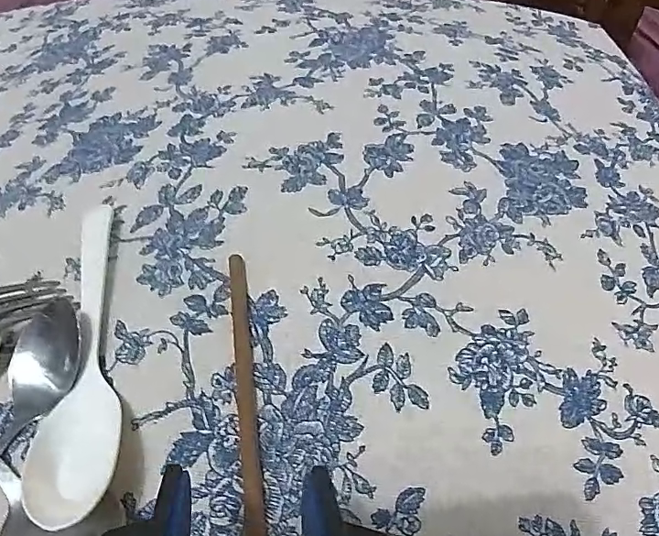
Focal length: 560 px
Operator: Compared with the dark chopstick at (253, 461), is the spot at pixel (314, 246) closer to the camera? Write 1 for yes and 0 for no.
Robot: 0
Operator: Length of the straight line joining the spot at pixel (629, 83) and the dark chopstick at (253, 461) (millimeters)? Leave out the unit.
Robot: 391
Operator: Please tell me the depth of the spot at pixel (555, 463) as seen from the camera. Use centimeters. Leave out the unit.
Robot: 16.7
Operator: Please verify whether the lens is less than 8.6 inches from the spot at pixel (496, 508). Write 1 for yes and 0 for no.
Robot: 1
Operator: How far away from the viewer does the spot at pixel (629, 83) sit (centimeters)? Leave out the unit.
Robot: 37.6
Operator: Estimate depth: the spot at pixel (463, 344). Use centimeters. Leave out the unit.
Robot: 19.9
